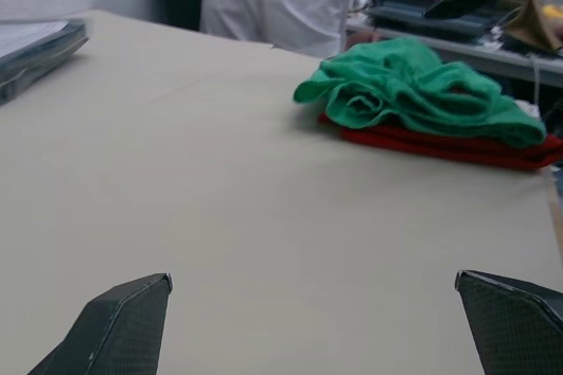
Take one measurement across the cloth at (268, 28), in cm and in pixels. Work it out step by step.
Physical span ~ 34.1 cm
Edges: (200, 28), (345, 28)
Span in pixels = 345 - 200 = 145 px
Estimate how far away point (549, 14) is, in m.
1.138
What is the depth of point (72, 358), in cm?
6.2
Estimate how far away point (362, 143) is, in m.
0.409
